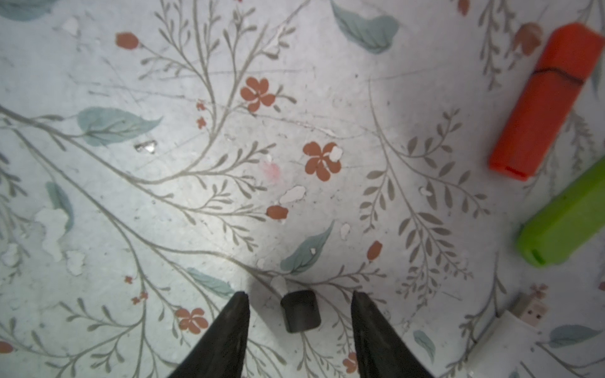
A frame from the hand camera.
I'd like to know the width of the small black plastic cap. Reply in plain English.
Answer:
0.6 inches
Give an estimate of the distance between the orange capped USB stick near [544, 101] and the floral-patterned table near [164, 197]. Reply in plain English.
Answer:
Looks like 6.3 inches.
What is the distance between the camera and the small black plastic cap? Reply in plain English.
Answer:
3.8 inches or so.
